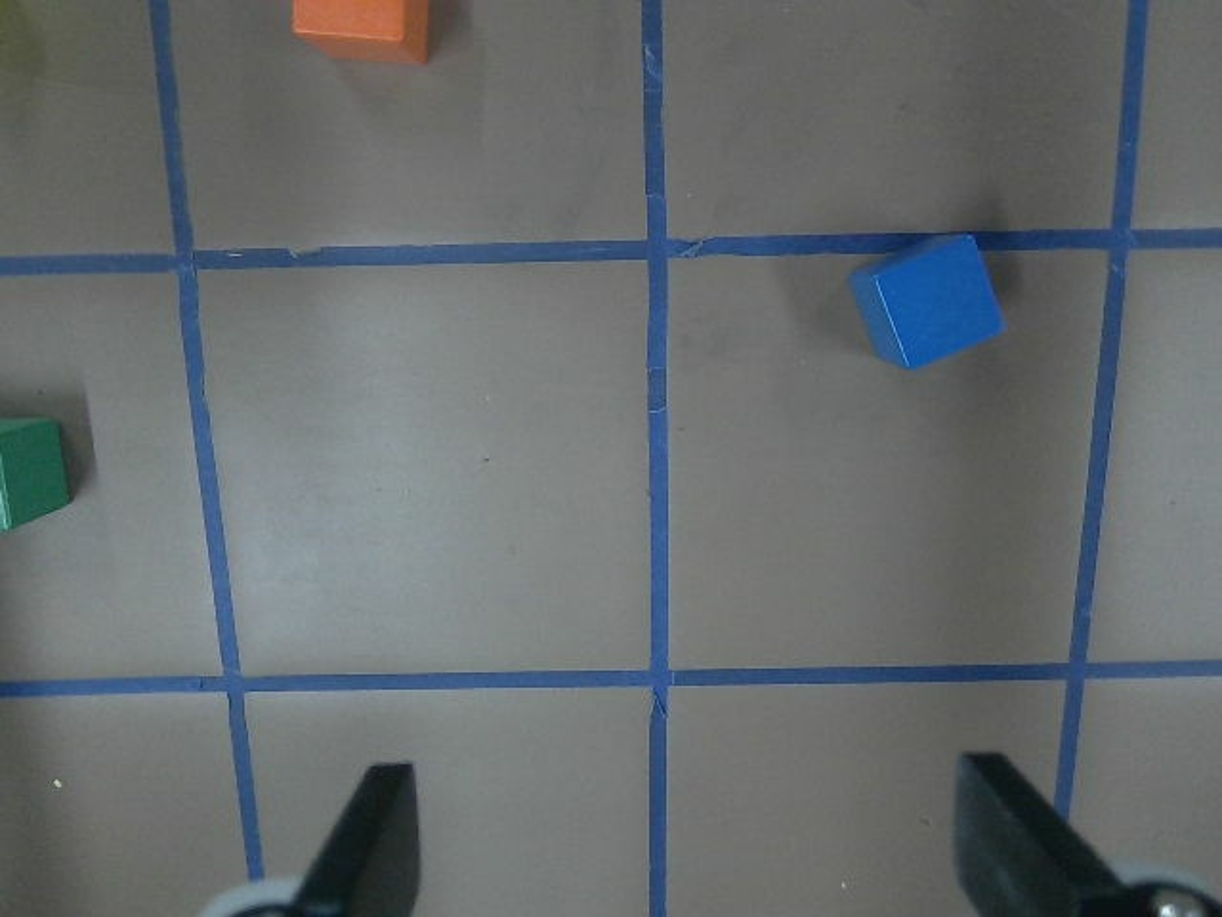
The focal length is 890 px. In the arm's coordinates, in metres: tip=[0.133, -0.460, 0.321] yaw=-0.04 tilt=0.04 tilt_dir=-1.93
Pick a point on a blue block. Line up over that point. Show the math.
Blue block: pixel (927, 300)
Where the gripper would land: (645, 477)
Gap right in the picture ≈ 0.131 m
Gap up in the picture ≈ 0.090 m
Picture right, in the arm's axes = (cos(yaw), sin(yaw)) = (cos(-0.04), sin(-0.04)) = (0.999, -0.040)
Picture up, in the arm's axes = (-sin(yaw), cos(yaw)) = (0.040, 0.999)
Move = gap right · picture right + gap up · picture up = 0.131 · (0.999, -0.040) + 0.090 · (0.040, 0.999) = (0.134, 0.085) m
Goal = tip + move = (0.133, -0.460) + (0.134, 0.085) = (0.267, -0.375) m
Distance to move = √(0.134² + 0.085²) = 0.159 m
Lined up already (within 0.02 m)? 0.159 ≥ 0.02, so no
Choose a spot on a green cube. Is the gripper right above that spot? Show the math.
Green cube: pixel (31, 453)
Where the gripper would land: (645, 477)
Gap right in the picture ≈ -0.317 m
Gap up in the picture ≈ 0.023 m
Picture right, in the arm's axes = (cos(yaw), sin(yaw)) = (cos(-0.04), sin(-0.04)) = (0.999, -0.040)
Picture up, in the arm's axes = (-sin(yaw), cos(yaw)) = (0.040, 0.999)
Move = gap right · picture right + gap up · picture up = -0.317 · (0.999, -0.040) + 0.023 · (0.040, 0.999) = (-0.316, 0.036) m
Goal = tip + move = (0.133, -0.460) + (-0.316, 0.036) = (-0.183, -0.424) m
Distance to move = √((-0.316)² + 0.036²) = 0.318 m
Lined up (within 0.02 m)? 0.318 ≥ 0.02, so no
